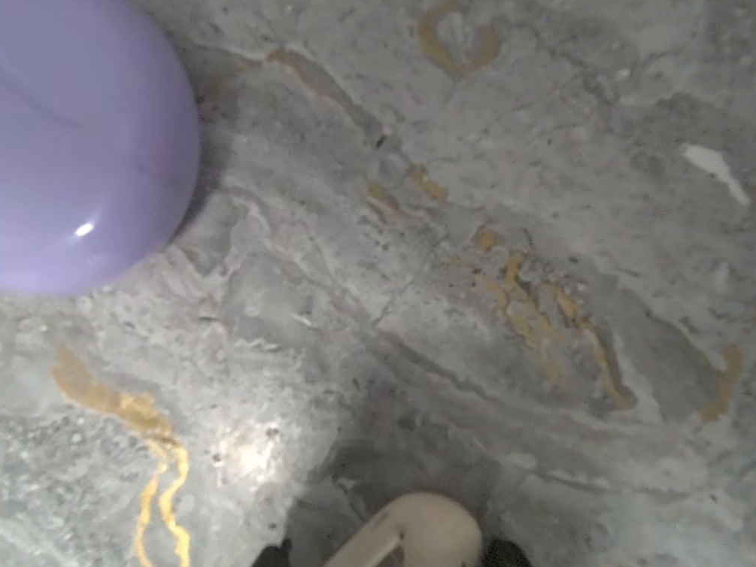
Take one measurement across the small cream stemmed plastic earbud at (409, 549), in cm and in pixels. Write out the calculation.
True size: about 2.6 cm
Opposite edges: (345, 543), (481, 556)
Size in the image = sqrt((481 - 345)^2 + (556 - 543)^2) = 137 px
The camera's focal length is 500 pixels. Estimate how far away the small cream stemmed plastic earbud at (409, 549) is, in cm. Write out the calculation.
Depth = focal length * true size / size in the image = 500 * 2.6 / 137 = 9.5 cm
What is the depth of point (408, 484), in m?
0.097
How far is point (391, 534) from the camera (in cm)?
9.4
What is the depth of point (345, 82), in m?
0.092
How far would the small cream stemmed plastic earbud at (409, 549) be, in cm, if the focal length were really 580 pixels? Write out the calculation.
Depth = focal length * true size / size in the image = 580 * 2.6 / 137 = 11.0 cm
